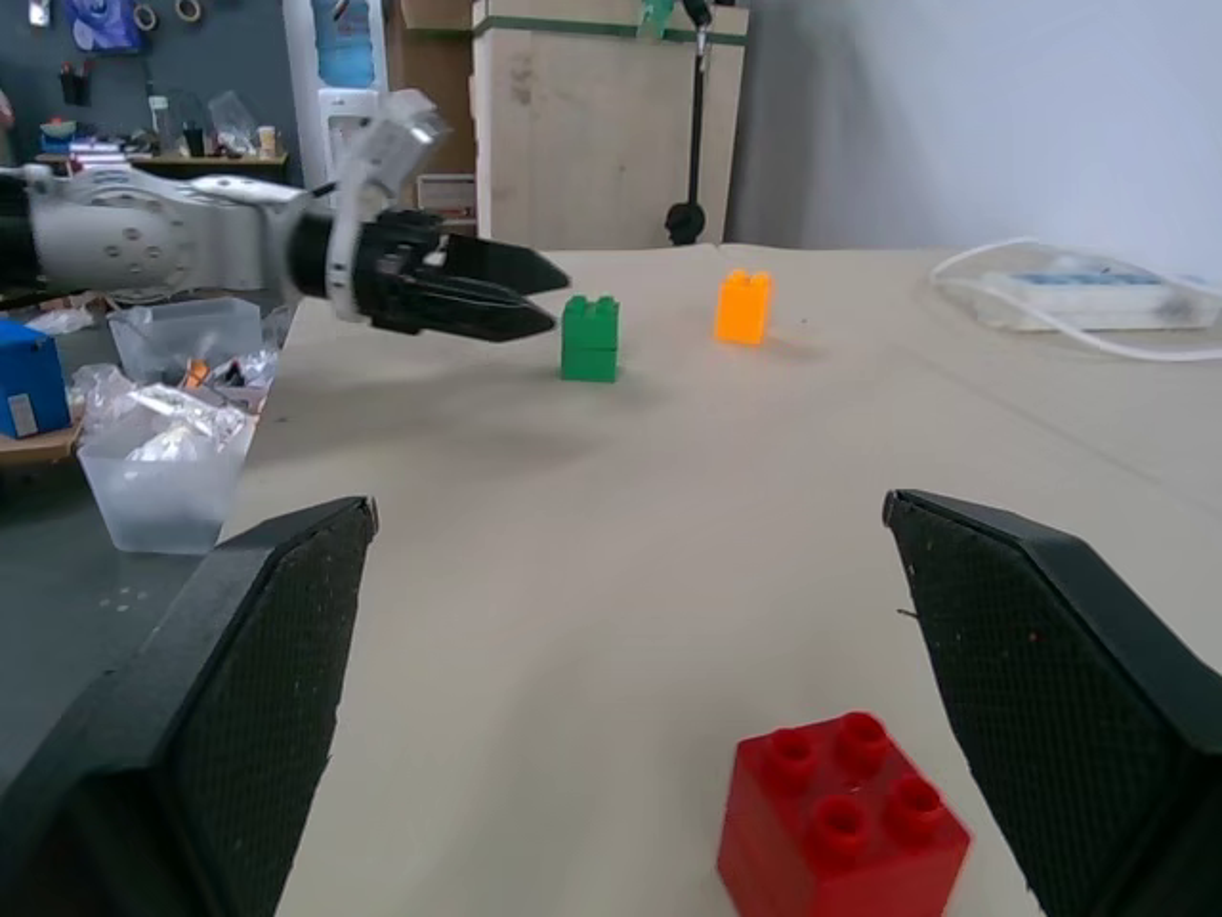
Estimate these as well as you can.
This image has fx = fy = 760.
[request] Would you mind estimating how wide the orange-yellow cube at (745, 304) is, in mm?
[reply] 31 millimetres
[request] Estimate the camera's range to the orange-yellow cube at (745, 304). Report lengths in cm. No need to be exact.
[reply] 50 centimetres
